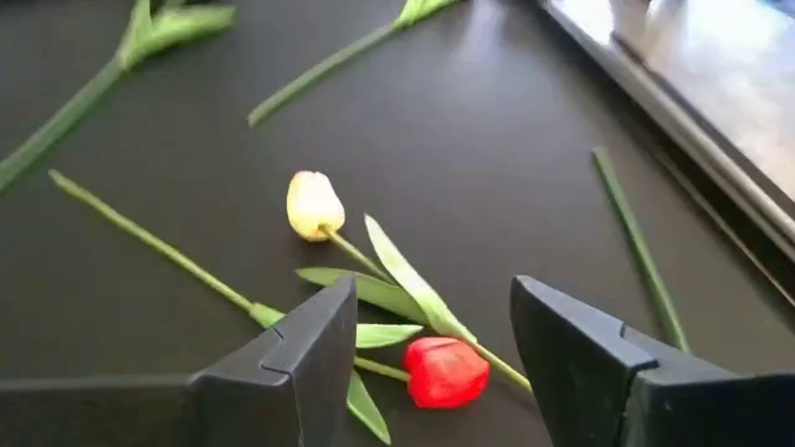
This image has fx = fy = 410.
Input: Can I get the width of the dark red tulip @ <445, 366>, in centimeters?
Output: 4.2 cm
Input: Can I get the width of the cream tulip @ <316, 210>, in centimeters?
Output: 3.5 cm
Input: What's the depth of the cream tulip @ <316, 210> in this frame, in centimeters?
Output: 25.8 cm
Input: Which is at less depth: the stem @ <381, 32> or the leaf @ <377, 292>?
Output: the leaf
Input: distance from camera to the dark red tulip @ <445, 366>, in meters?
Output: 0.208 m
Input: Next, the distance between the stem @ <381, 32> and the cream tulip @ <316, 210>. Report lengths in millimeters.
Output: 239 mm
